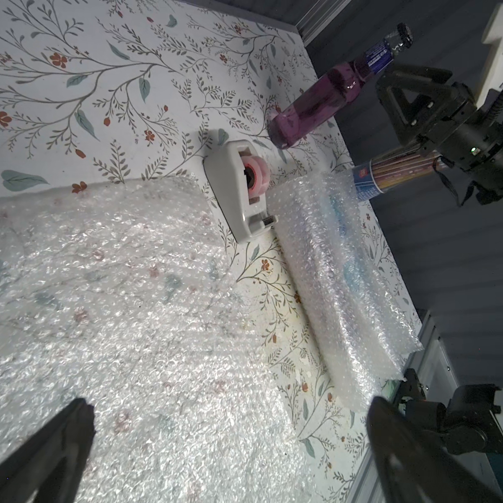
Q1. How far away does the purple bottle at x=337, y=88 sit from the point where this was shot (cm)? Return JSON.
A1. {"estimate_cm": 39.1}

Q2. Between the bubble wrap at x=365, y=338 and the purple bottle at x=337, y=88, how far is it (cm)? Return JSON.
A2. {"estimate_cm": 32.6}

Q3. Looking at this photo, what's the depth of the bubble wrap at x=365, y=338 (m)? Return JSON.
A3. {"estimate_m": 0.388}

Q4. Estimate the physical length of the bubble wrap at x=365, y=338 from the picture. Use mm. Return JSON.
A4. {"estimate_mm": 285}

